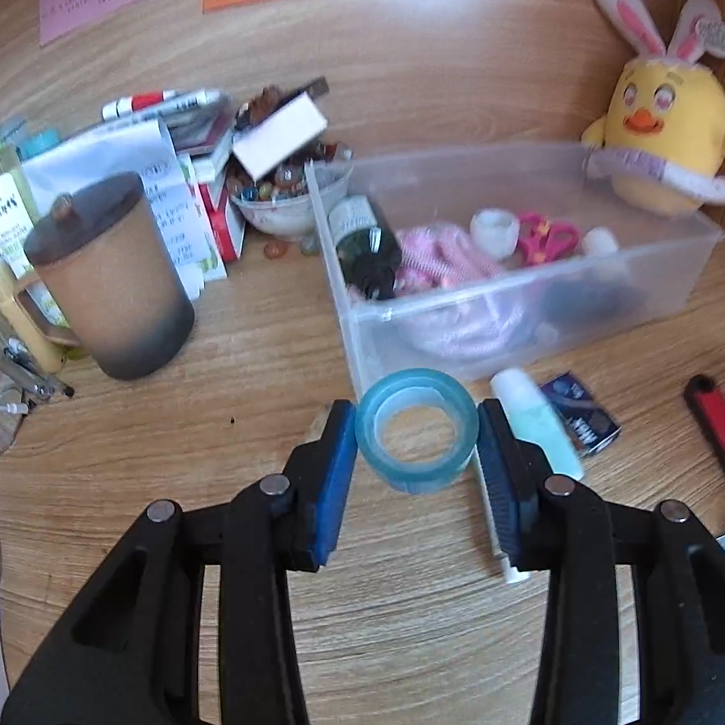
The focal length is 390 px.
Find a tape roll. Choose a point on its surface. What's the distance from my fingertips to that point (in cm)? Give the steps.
Where the fingertips would meet: pixel (418, 416), depth ≈ 13.1 cm
Tape roll: pixel (409, 388), depth ≈ 12.5 cm
Forward = object depth - fingertip depth = 12.5 - 13.1 = -0.6 cm
Right of the fingertips ≈ -0.3 cm
Down from the fingertips ≈ -1.1 cm
Distance = √(forward² + right² + down²) = √((-0.6)² + (-0.3)² + (-1.1)²) = 1.3 cm
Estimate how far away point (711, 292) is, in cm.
27.6
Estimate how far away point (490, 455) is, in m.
0.095
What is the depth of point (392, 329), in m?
0.159
